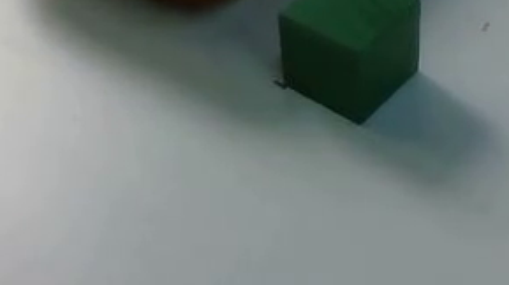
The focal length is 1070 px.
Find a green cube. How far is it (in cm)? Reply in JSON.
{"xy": [353, 27], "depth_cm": 50.5}
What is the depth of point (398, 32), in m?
0.512
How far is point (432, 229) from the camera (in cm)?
48.6
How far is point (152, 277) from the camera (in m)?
0.483
